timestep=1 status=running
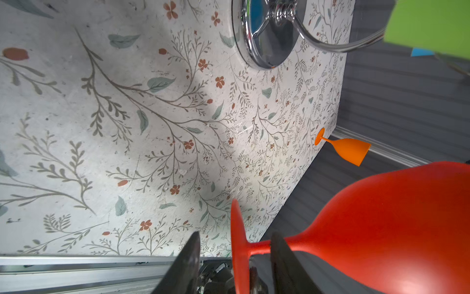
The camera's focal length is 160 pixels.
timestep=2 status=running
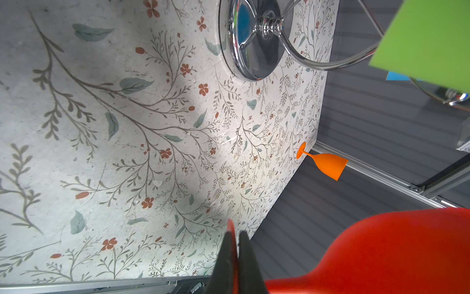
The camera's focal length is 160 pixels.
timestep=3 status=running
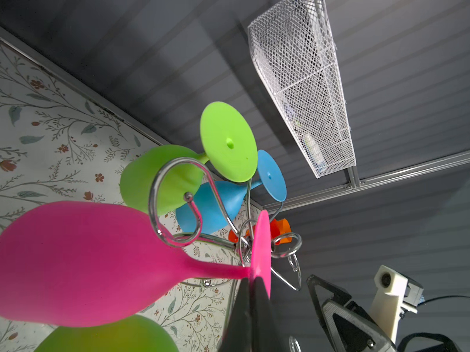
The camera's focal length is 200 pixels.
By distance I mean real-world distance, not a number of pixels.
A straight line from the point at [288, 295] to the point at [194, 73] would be 87.1 centimetres long.
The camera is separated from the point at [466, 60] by 38.5 centimetres.
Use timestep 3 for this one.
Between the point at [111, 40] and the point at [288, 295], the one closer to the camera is the point at [111, 40].
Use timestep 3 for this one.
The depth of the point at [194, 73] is 44.0 centimetres.
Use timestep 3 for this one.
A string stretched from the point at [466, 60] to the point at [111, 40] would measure 72.6 centimetres.
